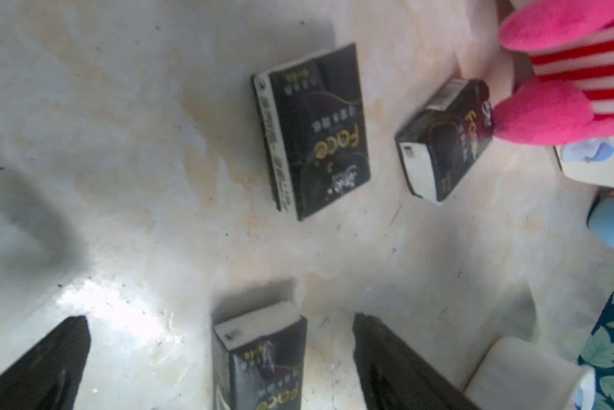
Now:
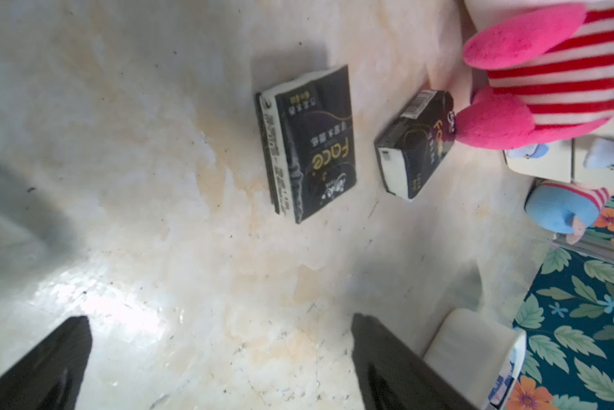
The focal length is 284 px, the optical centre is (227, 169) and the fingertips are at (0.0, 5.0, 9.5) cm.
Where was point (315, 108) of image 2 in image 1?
[316, 89]
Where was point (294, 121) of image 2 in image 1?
[291, 102]
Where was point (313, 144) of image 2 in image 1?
[315, 129]
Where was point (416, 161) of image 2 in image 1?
[445, 157]
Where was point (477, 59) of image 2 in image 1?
[517, 40]
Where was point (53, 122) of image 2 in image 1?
[23, 98]
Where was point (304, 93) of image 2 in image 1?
[303, 71]
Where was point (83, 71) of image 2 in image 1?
[55, 45]
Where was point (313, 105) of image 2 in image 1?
[313, 85]
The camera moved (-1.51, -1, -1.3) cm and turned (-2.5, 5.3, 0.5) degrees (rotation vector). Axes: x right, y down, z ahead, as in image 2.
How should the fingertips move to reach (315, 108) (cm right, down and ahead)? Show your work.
In image 1: (316, 89)
Lens distortion: small
Corrected for the turn = (316, 89) rotated by (2.5, -5.3, -0.5) degrees = (288, 77)
Parallax in y = 77 - 108 = -31 px
Pixels from centre = 77 - 169 = -92 px
Depth = (focal length × move down - pixels from centre × move ahead) / parallax = (284 × (-1) - (-92) × (-1.3)) / (-31) = (-284 - 119.6) / (-31) = -403.6 / (-31) = 13.0 cm
Right of the camera ≈ 4.1 cm
Down from the camera ≈ -2.6 cm
Offset = (right, down, depth) - fingertips = (4.1, -2.6, 13.0) - (0.0, 5.0, 9.5) = (4.1, -7.6, 3.5) cm
Between the fingers? no
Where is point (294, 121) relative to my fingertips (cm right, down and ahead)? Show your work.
In image 1: (291, 102)
Lens distortion: small
Corrected for the turn = (291, 102) rotated by (2.5, -5.3, -0.5) degrees = (264, 90)
Parallax in y = 90 - 121 = -31 px
Pixels from centre = 90 - 169 = -79 px
Depth = (focal length × move down - pixels from centre × move ahead) / parallax = (284 × (-1) - (-79) × (-1.3)) / (-31) = (-284 - 102.7) / (-31) = -386.7 / (-31) = 12.5 cm
Right of the camera = (x - centre x) × depth / focal length = (294 - 227) × 12.5 / 284 = 2.9 cm
Down from the camera = (y - centre y) × depth / focal length = (121 - 169) × 12.5 / 284 = -2.1 cm
Offset = (right, down, depth) - fingertips = (2.9, -2.1, 12.5) - (0.0, 5.0, 9.5) = (2.9, -7.1, 3.0) cm
Between the fingers? no
